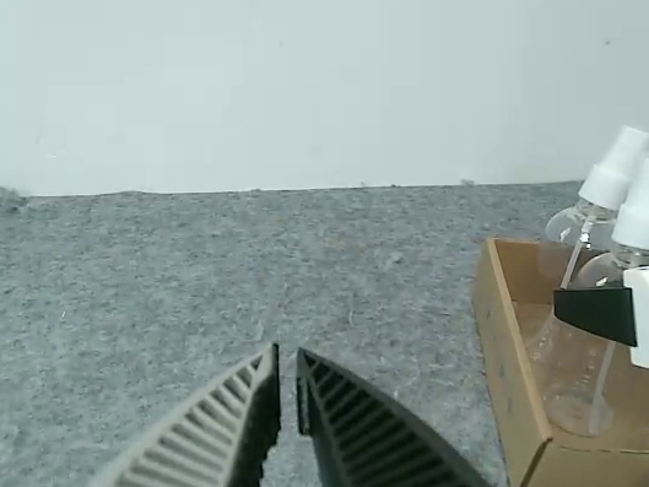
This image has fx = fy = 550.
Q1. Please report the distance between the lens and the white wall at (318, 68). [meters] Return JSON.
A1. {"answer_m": 0.424}

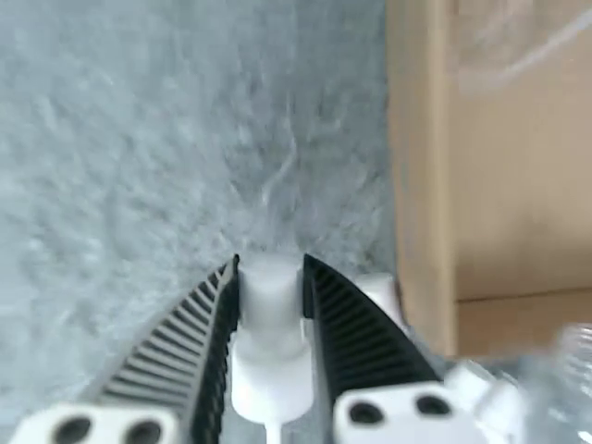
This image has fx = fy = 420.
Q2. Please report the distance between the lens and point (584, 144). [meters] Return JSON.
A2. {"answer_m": 0.202}

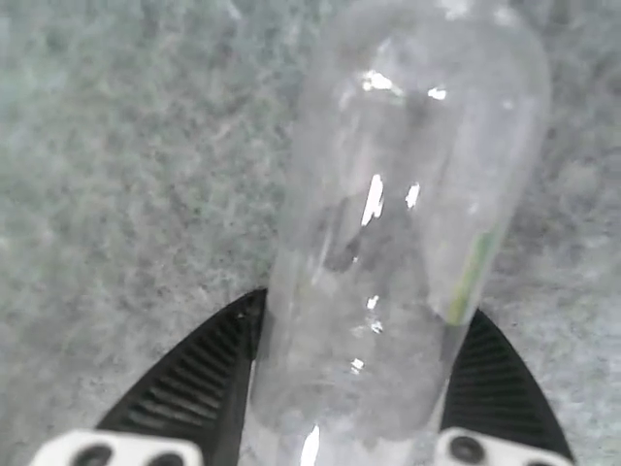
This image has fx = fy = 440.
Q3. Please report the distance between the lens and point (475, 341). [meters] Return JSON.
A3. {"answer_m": 0.106}

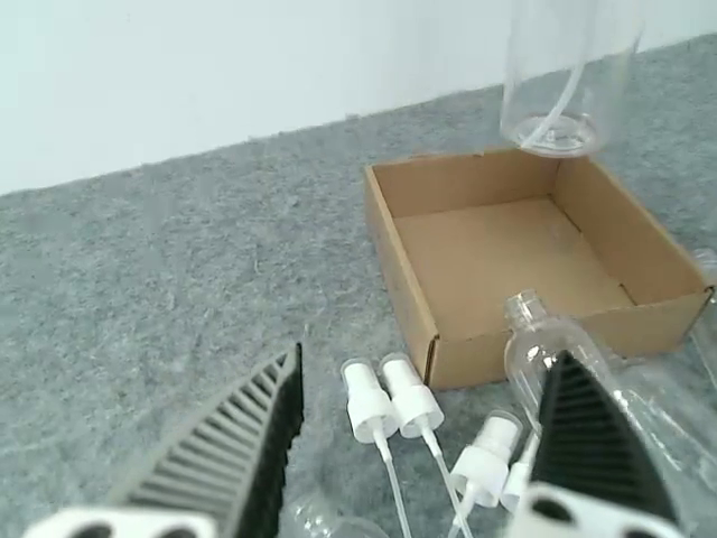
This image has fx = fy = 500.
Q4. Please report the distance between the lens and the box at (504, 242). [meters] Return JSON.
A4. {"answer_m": 0.370}

